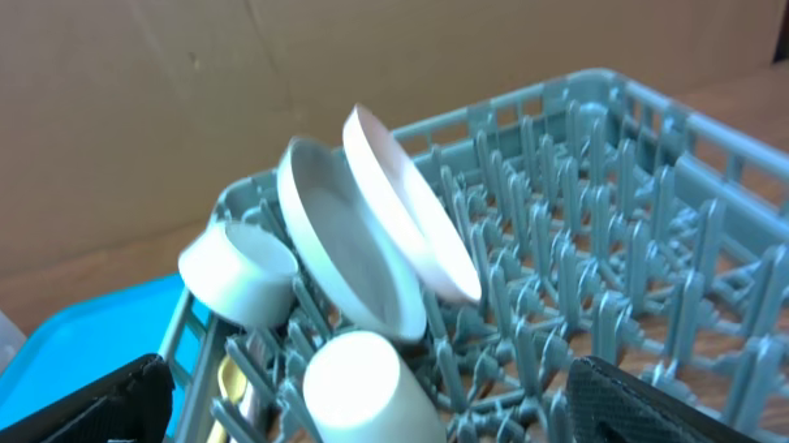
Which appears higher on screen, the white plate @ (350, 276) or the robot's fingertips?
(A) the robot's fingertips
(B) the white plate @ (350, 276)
B

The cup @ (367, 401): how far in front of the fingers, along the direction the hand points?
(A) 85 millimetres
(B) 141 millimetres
A

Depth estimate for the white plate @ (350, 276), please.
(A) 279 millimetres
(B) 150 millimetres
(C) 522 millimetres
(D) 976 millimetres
A

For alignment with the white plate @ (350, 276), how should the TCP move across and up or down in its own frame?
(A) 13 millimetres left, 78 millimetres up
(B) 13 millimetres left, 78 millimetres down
B

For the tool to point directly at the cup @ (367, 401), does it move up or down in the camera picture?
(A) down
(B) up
A

